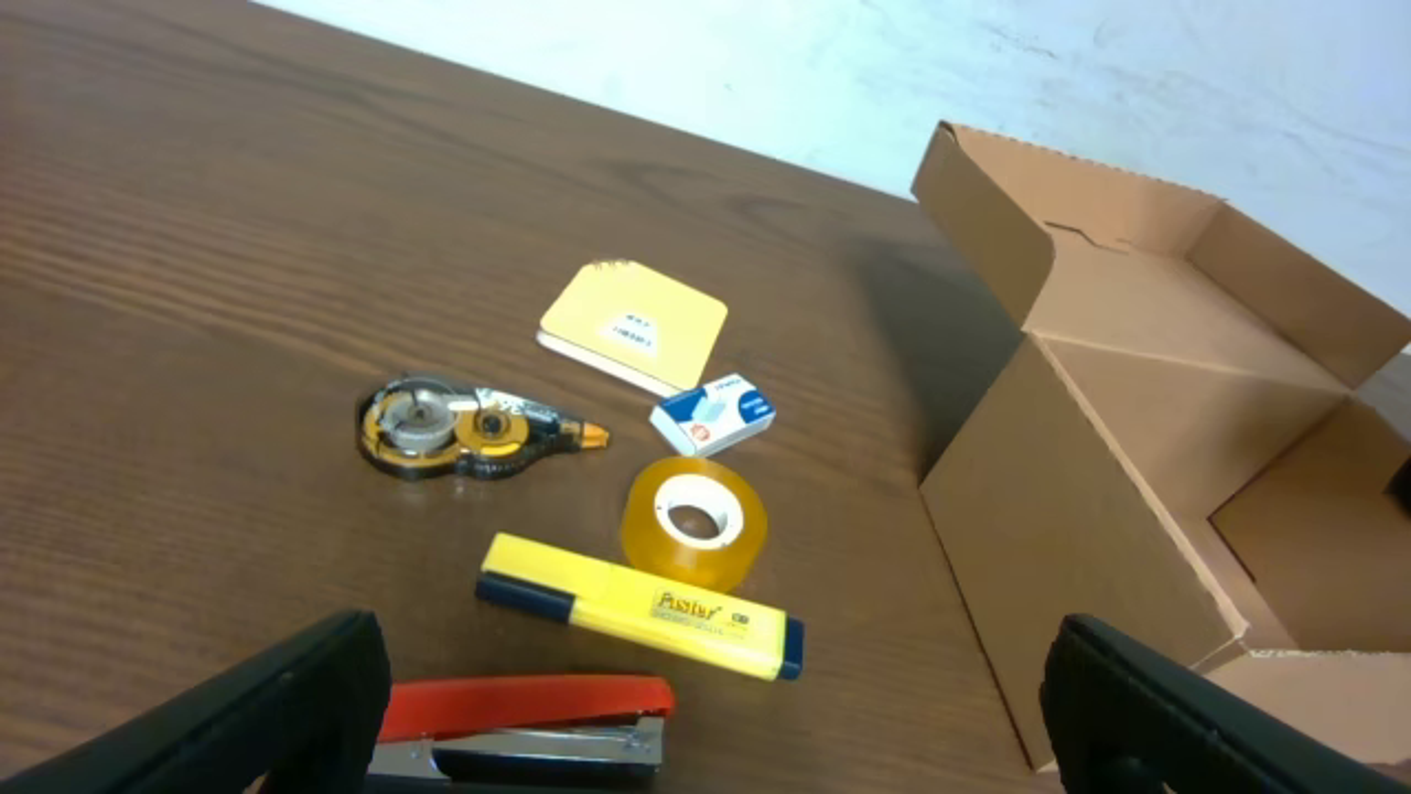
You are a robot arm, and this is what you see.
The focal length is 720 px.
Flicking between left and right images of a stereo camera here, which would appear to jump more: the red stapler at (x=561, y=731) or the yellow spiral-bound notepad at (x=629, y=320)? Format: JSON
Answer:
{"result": "the red stapler"}
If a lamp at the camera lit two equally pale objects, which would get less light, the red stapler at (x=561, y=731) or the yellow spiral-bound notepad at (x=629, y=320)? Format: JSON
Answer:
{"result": "the yellow spiral-bound notepad"}
